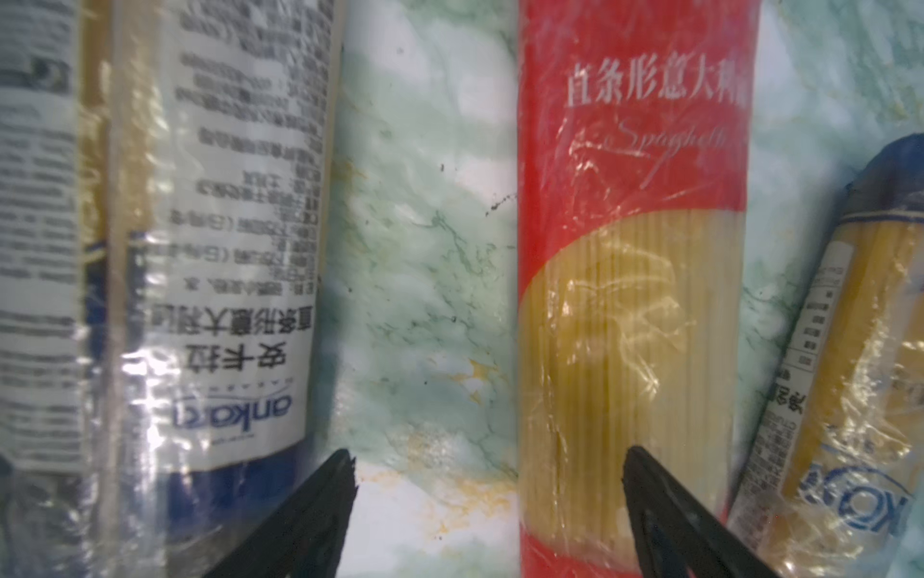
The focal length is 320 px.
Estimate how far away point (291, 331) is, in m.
0.099
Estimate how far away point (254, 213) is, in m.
0.090
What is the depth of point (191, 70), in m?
0.082
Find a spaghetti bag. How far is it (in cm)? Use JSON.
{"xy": [636, 73], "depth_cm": 9.4}
